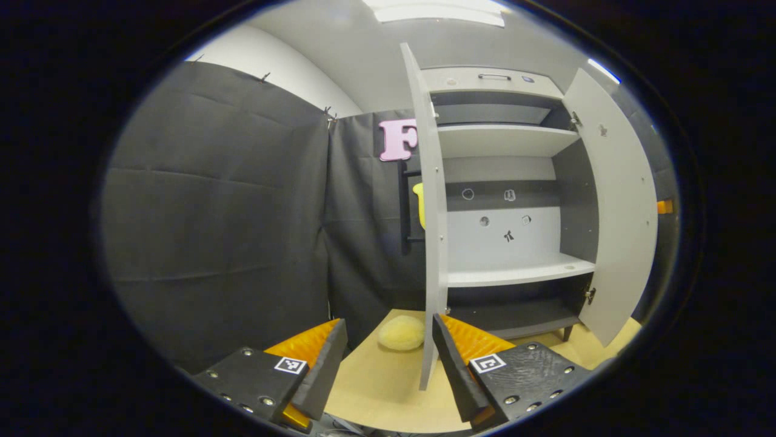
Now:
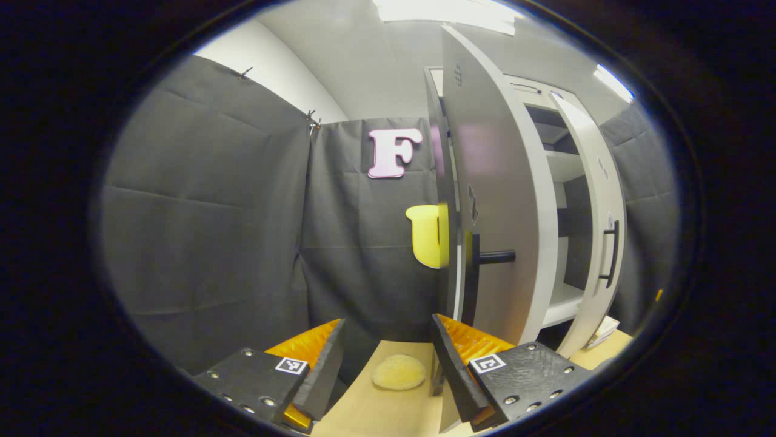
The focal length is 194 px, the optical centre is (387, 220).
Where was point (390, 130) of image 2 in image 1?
[397, 120]
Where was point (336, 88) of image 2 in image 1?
[346, 81]
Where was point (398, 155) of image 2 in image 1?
[405, 141]
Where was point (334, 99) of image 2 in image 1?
[347, 95]
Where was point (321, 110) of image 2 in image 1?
[336, 106]
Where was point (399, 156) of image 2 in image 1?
[406, 142]
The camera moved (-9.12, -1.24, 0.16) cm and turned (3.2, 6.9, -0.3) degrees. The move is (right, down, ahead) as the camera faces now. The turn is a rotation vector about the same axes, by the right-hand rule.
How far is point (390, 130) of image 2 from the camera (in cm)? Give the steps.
Same point in image 1: (397, 120)
Lens distortion: too large to triangulate
Estimated depth ~ 105.5 cm
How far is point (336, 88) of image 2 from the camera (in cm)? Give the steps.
Same point in image 1: (346, 81)
Lens distortion: too large to triangulate
Estimated depth ~ 206.6 cm
